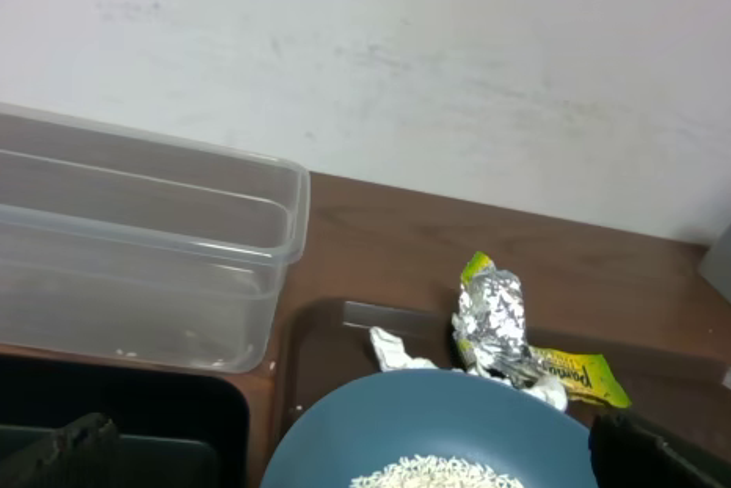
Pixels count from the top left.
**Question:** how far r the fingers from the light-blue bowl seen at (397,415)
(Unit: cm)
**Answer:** 19.8 centimeters

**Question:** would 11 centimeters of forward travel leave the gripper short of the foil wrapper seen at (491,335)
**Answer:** yes

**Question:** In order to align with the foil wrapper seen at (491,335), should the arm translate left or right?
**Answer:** right

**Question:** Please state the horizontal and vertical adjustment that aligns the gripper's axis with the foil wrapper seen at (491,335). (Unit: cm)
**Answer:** right: 9.8 centimeters, down: 13.6 centimeters

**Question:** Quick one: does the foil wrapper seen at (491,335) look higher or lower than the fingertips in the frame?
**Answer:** higher

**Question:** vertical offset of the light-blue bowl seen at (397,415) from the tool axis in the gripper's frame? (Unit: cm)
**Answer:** down: 13.1 centimeters

